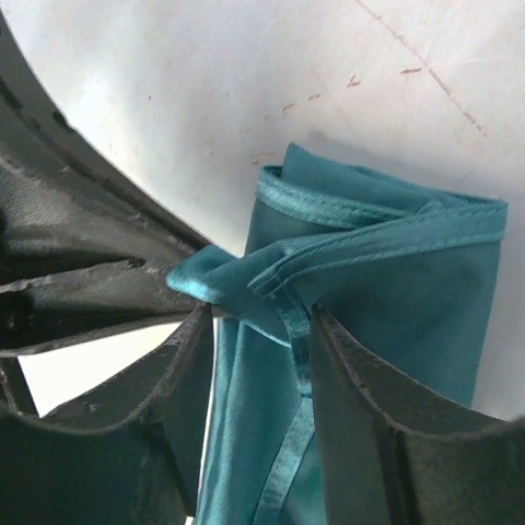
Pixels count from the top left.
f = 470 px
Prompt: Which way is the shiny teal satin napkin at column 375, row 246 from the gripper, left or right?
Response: right

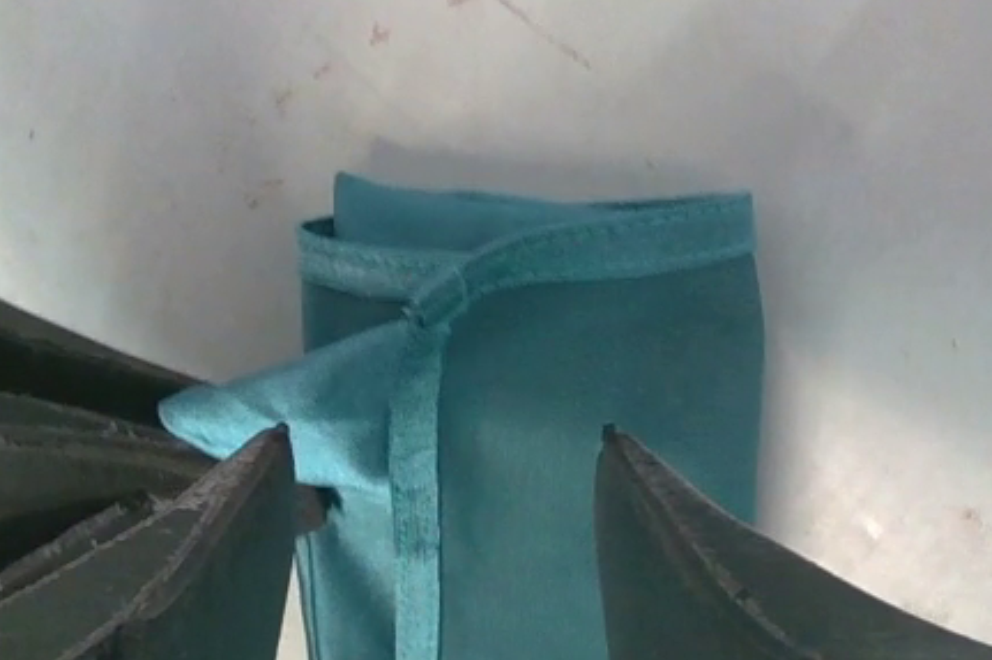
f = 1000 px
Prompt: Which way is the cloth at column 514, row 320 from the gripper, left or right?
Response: right

